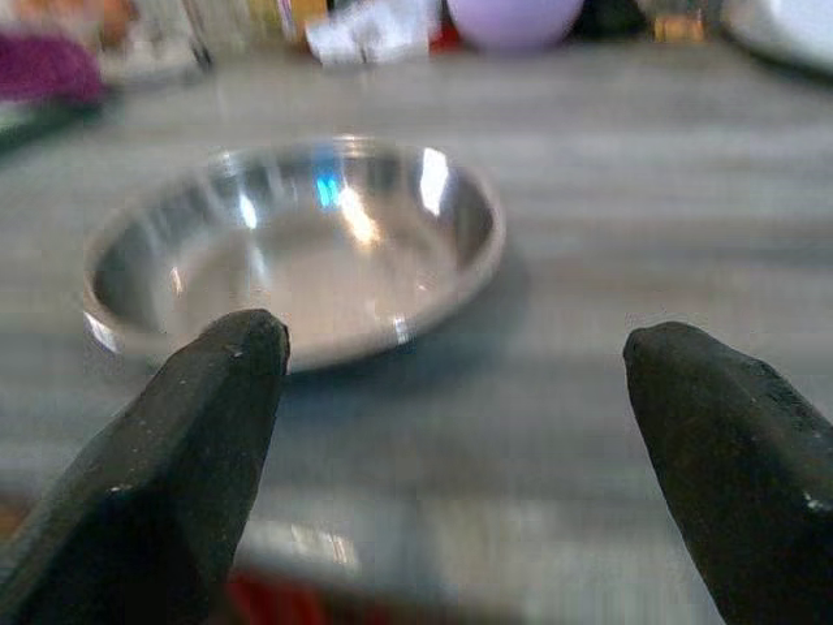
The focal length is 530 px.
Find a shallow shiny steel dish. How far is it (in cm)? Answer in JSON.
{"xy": [362, 240], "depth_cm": 22.8}
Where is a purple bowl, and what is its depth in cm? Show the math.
Location: (496, 25)
Edge pixels: (457, 26), (570, 26)
Apparent span = 570 − 457 = 113 px
Real span ≈ 11.0 cm
Distance from the camera = focal length × real span / apparent span = 530 × 11.0 / 113 = 51.6 cm
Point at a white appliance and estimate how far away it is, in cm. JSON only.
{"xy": [790, 31], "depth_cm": 37.3}
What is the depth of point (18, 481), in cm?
15.4
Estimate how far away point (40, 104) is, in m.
0.399
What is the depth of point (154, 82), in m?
0.504
